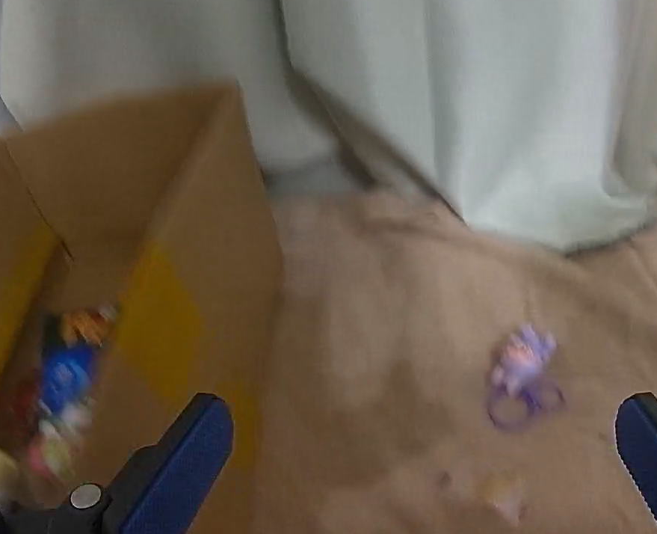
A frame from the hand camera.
<question>What is the Euclidean distance between the surface at (173, 88) and the surface at (477, 38)?
(A) 21.0 centimetres
(B) 41.4 centimetres</question>
<answer>A</answer>
<question>Need depth of the surface at (537, 40) from the camera.
(A) 26.7 centimetres
(B) 100.5 centimetres
(C) 51.8 centimetres</question>
<answer>A</answer>
<question>Please compute the straight-line distance between the surface at (424, 318) and the surface at (537, 40).
(A) 2.4 centimetres
(B) 21.6 centimetres
(C) 5.0 centimetres
(D) 10.4 centimetres</question>
<answer>B</answer>
<question>Of the surface at (468, 513) and the surface at (219, 62), which sits deeper in the scene?
(A) the surface at (468, 513)
(B) the surface at (219, 62)</question>
<answer>B</answer>
<question>closer one? the surface at (477, 38) / the surface at (424, 318)
(A) the surface at (477, 38)
(B) the surface at (424, 318)</question>
<answer>A</answer>
